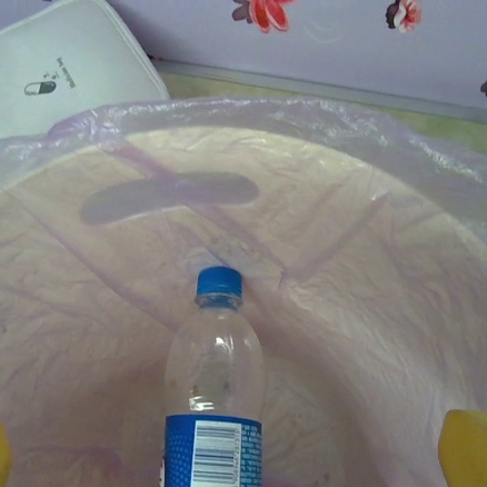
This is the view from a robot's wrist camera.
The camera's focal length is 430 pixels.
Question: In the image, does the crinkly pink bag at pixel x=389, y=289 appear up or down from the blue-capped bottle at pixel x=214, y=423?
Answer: up

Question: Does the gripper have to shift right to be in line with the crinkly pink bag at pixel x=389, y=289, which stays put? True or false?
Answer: True.

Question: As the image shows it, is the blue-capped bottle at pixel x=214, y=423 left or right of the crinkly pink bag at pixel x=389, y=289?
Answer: left

